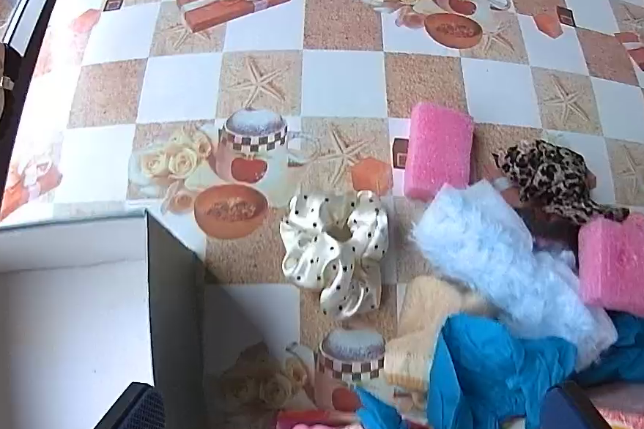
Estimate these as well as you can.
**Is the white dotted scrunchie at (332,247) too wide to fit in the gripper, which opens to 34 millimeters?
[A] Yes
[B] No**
A

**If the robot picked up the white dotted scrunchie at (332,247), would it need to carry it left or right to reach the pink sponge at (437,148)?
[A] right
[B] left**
A

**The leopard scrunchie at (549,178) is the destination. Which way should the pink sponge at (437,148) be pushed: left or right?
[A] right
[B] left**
A

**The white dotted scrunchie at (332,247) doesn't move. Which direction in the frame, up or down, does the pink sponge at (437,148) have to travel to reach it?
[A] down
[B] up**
A

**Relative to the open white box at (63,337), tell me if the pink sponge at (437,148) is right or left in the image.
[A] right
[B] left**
A

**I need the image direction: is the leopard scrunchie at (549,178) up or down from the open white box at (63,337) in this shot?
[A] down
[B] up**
B

